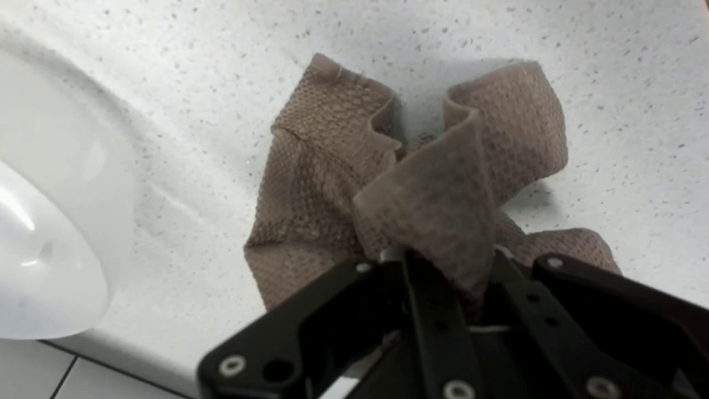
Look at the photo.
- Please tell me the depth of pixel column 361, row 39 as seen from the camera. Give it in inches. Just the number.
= 7.6
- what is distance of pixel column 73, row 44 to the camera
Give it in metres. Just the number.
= 0.210
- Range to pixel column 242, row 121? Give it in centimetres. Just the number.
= 23.0
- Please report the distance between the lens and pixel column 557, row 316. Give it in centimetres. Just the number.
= 9.2
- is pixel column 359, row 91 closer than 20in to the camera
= Yes
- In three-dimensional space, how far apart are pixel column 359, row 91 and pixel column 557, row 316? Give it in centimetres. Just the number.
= 14.3
